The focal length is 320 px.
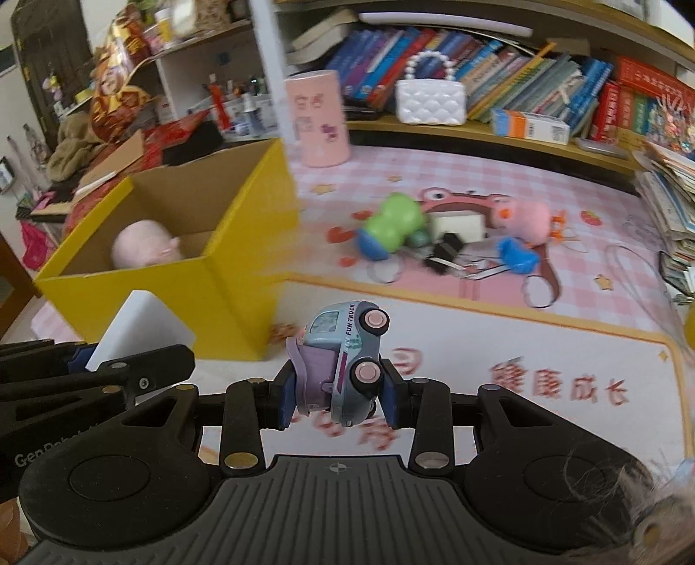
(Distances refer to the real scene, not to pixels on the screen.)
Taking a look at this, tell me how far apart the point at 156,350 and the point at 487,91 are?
63.6cm

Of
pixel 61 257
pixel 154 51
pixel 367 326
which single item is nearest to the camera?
pixel 367 326

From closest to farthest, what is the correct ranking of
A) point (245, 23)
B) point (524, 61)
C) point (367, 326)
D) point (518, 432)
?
point (518, 432)
point (367, 326)
point (524, 61)
point (245, 23)

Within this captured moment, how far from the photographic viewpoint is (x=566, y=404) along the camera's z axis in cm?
19.7

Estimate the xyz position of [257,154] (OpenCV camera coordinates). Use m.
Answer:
(-0.091, -0.155, 0.346)

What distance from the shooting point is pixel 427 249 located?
1.129ft

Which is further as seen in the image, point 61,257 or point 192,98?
point 192,98

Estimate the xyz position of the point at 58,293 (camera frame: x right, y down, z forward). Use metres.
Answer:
(-0.274, 0.005, 0.233)

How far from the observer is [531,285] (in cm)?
28.7

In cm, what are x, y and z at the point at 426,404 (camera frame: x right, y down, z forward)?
(2.4, 3.1, 8.0)

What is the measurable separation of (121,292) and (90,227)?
0.171m

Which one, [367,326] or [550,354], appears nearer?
[367,326]

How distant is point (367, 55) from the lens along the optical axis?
520 mm

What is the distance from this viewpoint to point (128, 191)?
1.214ft

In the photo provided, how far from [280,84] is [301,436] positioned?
2.011 feet

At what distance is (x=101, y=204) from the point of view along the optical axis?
0.323 meters

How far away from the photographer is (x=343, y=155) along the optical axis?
0.522 meters

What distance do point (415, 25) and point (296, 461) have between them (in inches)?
26.34

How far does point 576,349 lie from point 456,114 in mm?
451

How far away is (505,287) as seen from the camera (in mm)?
290

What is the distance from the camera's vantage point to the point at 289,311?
310 mm

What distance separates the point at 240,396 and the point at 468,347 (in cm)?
21.8

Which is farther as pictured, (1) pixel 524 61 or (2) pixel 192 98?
(2) pixel 192 98
